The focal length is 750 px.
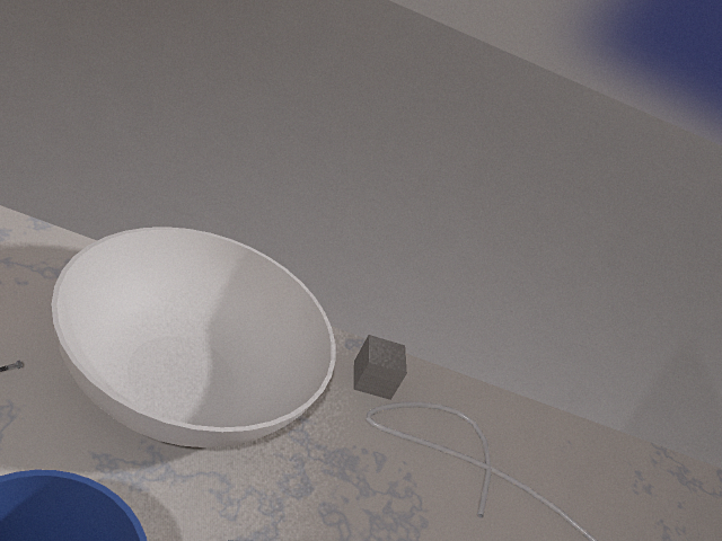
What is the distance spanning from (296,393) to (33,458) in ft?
0.53

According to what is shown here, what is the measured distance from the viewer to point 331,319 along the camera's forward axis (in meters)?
2.10

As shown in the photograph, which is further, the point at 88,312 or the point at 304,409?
the point at 88,312

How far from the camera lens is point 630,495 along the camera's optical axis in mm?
595

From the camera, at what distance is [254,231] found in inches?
89.80

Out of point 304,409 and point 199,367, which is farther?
point 199,367

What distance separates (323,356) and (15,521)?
225mm

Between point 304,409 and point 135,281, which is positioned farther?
point 135,281

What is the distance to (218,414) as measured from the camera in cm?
49.5

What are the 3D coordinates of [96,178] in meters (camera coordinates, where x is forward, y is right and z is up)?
(2.184, -0.766, 0.266)

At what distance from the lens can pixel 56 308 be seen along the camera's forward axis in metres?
0.44

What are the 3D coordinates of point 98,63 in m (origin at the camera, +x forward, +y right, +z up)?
(2.697, -0.938, 0.741)

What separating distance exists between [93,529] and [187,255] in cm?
24.8

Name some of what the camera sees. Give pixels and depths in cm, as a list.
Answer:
- block (379, 367): 55.4 cm
- bowl (191, 336): 54.0 cm

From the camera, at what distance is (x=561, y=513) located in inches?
21.54

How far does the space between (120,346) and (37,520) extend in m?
0.18

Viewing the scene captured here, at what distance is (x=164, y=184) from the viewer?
2290 mm

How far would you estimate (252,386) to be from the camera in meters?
0.52
